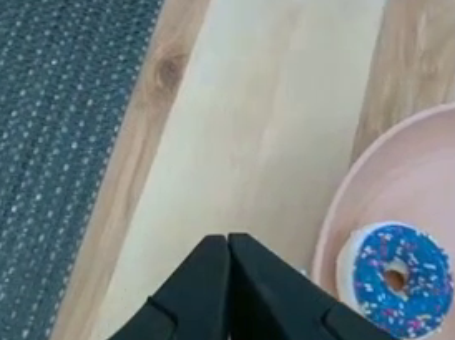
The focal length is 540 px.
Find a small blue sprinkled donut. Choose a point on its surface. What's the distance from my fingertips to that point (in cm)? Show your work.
Where the fingertips would meet: pixel (231, 262), depth ≈ 11.0 cm
Small blue sprinkled donut: pixel (394, 267), depth ≈ 22.1 cm
Forward = object depth − fingertip depth = 22.1 − 11.0 = 11.1 cm
Right of the fingertips ≈ 7.7 cm
Down from the fingertips ≈ 2.2 cm
Total distance = √(forward² + right² + down²) = √(11.1² + 7.7² + 2.2²) = 13.7 cm
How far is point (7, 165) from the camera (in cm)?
22.4
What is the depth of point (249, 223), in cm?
23.6
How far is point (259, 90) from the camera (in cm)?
25.5
